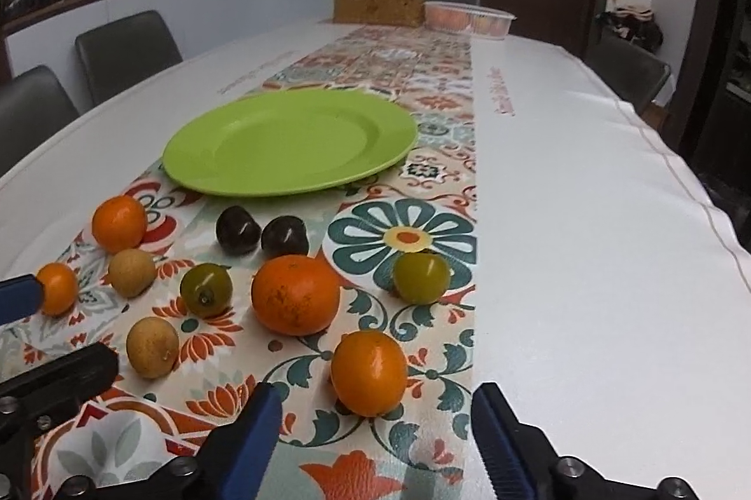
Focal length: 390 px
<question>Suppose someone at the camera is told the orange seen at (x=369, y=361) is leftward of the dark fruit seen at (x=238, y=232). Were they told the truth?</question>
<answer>no</answer>
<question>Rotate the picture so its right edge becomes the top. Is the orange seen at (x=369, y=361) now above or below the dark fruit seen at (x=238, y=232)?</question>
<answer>above</answer>
